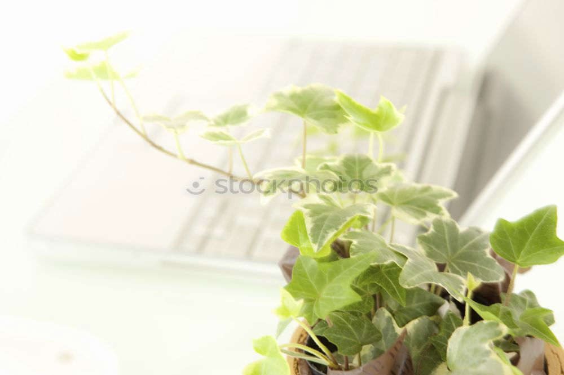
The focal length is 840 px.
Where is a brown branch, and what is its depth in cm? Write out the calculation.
Pixel: (163, 148)
Opposite edges: (100, 91), (255, 182)
Size in pixels = √((255 − 100)² + (182 − 91)²) = 180 px
True size ≈ 9.5 cm
Distance from the camera = focal length × true size / size in pixels = 840 × 9.5 / 180 = 44.3 cm
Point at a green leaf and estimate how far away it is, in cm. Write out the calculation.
Pixel: (520, 316)
Opposite edges: (464, 298), (555, 336)
Size in pixels = √((555 − 464)² + (336 − 298)²) = 99 px
True size ≈ 4.7 cm
Distance from the camera = focal length × true size / size in pixels = 840 × 4.7 / 99 = 39.9 cm
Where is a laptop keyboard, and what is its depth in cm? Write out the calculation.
Pixel: (283, 144)
Opposite edges: (195, 252), (396, 47)
Size in pixels = √((396 − 195)² + (252 − 47)²) = 287 px
True size ≈ 27.1 cm
Distance from the camera = focal length × true size / size in pixels = 840 × 27.1 / 287 = 79.3 cm
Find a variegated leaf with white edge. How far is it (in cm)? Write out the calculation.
Pixel: (416, 201)
Opposite edges: (378, 198), (455, 197)
Size in pixels = √((455 − 378)² + (198 − 197)²) = 77 px
True size ≈ 4.2 cm
Distance from the camera = focal length × true size / size in pixels = 840 × 4.2 / 77 = 45.8 cm
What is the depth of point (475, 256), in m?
0.421
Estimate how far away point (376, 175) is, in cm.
43.0
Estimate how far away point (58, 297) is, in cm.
64.7
